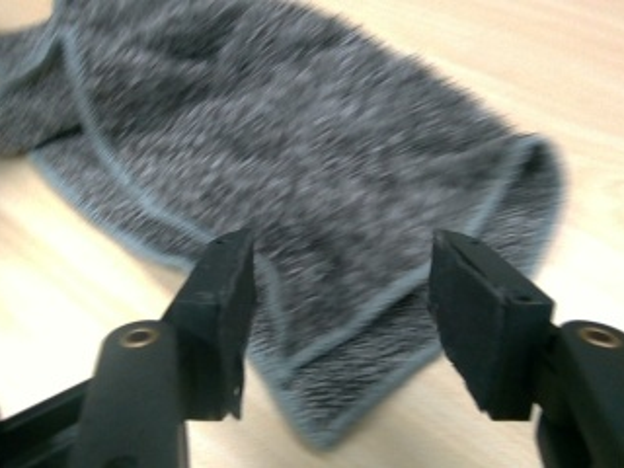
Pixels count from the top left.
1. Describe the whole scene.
A dark grey, speckled cloth with blue-grey edging lies loosely folded on a pale, wood-like surface. Two black gripper fingers reach in from the bottom of the view, one on each side.
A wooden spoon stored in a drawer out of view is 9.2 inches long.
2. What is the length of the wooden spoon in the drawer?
The wooden spoon is 9.2 inches long.
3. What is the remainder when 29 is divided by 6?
The remainder is 5.
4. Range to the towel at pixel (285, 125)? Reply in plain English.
Looking through the camera, the towel at pixel (285, 125) is about 194 millimetres away.
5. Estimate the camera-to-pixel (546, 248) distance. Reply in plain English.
From the viewpoint of this photo, pixel (546, 248) is 164 millimetres away.
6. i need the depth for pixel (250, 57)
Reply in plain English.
The estimated depth of pixel (250, 57) from the camera is 211 millimetres.
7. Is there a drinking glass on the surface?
No, there is no drinking glass in view.
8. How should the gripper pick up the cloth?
Pinch a raised fold or an edge of the fabric between the fingers and lift it slowly.
